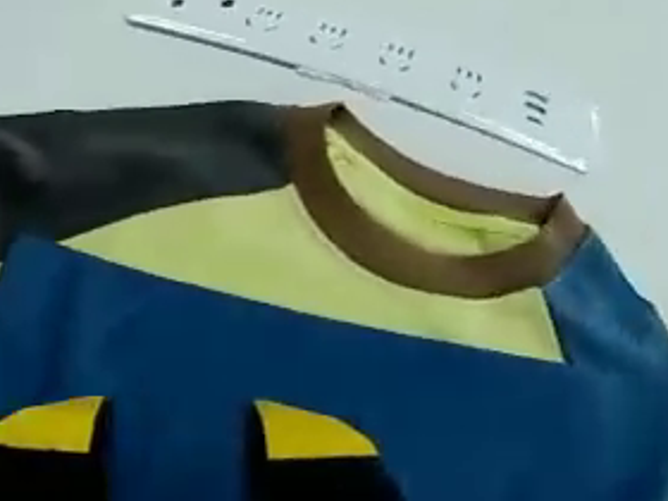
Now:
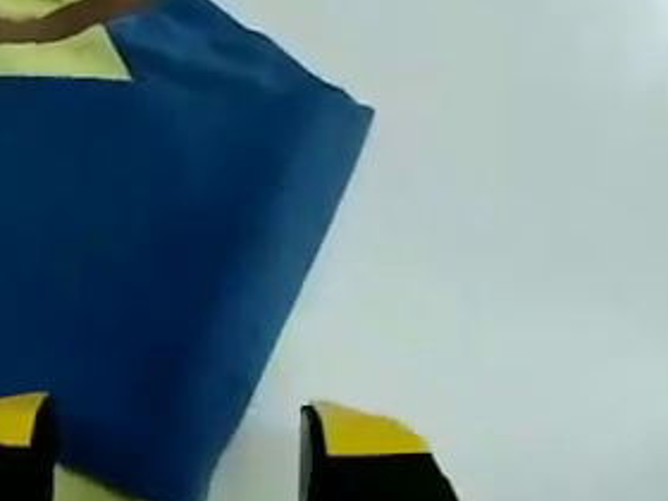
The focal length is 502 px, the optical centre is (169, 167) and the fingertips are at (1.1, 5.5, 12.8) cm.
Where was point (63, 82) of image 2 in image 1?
[509, 361]
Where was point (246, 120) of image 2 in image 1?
[649, 420]
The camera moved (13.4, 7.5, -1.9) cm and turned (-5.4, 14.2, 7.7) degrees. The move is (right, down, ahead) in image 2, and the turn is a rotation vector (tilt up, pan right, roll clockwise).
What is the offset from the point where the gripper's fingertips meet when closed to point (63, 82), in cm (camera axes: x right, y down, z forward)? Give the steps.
In image 1: (509, 361)
Lens distortion: too large to triangulate
Depth by eye ≈ 19.5 cm
Right of the camera ≈ -4.3 cm
Down from the camera ≈ -3.4 cm
From the fingertips = (right, down, depth) − fingertips = (-4.3, -3.4, 19.5) − (1.1, 5.5, 12.8) = (-5.4, -8.9, 6.7) cm
Would the fingertips close on that exact spot? no
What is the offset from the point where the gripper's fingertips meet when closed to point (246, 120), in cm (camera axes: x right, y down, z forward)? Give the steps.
In image 1: (649, 420)
Lens distortion: too large to triangulate
Depth by eye ≈ 17.8 cm
Right of the camera = (x − centre x) × depth / focal length = (246 − 169) × 17.8 / 502 = 2.7 cm
Down from the camera = (y − centre y) × depth / focal length = (120 − 167) × 17.8 / 502 = -1.7 cm
From the fingertips = (right, down, depth) − fingertips = (2.7, -1.7, 17.8) − (1.1, 5.5, 12.8) = (1.6, -7.2, 5.0) cm
Would the fingertips close on that exact spot? no
